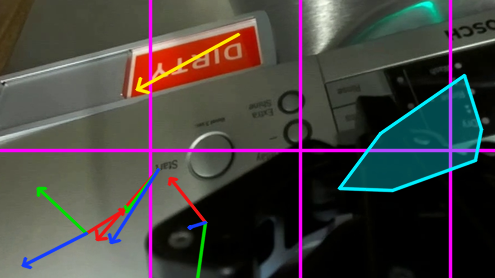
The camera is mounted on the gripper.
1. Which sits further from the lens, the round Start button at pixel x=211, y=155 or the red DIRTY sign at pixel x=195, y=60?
the red DIRTY sign
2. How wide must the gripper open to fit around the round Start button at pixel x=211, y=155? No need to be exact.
2 cm
